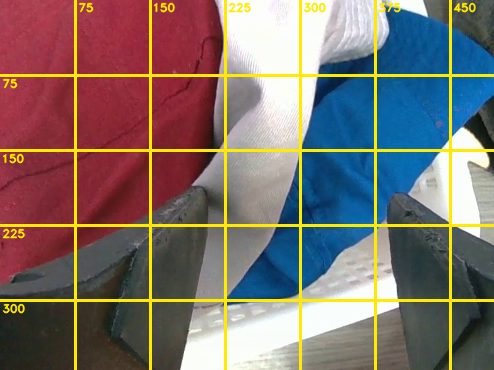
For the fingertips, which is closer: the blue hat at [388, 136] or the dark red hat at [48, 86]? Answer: the blue hat
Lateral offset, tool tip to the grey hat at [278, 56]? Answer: left: 0.5 cm
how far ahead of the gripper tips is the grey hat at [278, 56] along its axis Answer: about 2.9 cm
